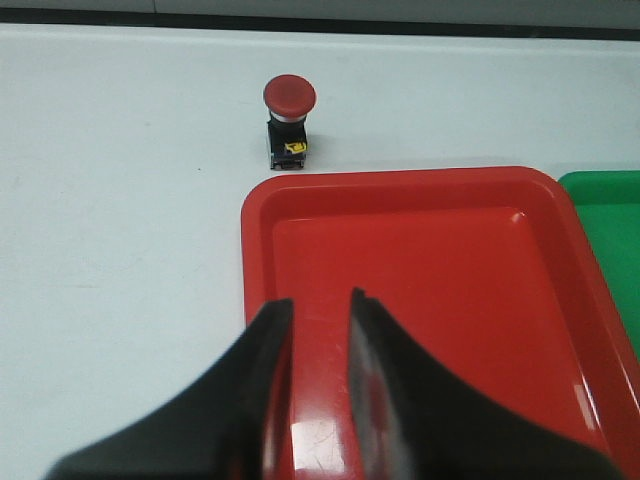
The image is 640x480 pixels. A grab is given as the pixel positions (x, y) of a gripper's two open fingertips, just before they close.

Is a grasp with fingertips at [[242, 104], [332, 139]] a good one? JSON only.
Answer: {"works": true}

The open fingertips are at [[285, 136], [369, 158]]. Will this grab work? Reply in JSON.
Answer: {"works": false, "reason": "finger_hits_object"}

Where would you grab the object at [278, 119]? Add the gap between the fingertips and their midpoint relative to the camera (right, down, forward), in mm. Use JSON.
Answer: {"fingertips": [[248, 117], [324, 125]], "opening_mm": 60, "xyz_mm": [-26, -75, 381]}

